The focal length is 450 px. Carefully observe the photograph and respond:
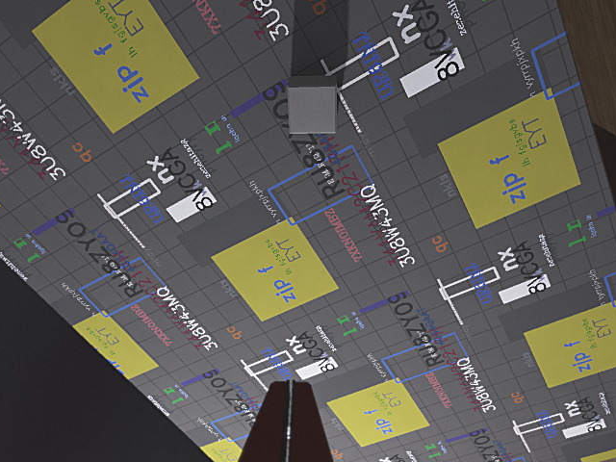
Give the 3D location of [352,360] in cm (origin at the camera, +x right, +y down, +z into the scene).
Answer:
(5.1, 14.7, 51.1)

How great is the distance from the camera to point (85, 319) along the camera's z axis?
49.7cm

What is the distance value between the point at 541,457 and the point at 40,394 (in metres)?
2.041

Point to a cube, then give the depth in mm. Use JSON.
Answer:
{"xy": [312, 104], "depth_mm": 335}

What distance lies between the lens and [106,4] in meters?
0.340

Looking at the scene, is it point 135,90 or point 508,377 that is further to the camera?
point 508,377

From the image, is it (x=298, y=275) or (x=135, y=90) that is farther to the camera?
(x=298, y=275)

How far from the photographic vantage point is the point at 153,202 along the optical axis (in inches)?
16.60

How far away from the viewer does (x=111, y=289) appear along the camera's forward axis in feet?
1.557

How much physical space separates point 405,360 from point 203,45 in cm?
38.1

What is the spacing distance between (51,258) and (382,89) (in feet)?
1.195

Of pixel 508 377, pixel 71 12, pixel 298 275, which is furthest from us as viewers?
pixel 508 377

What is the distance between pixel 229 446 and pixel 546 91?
1.794 feet

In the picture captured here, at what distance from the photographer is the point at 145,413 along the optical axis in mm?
1981

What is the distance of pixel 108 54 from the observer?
0.358 metres

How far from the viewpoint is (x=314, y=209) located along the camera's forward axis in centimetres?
41.9

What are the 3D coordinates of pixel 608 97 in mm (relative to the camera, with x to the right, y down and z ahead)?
(720, -319, 1084)

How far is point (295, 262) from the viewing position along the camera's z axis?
0.448 m
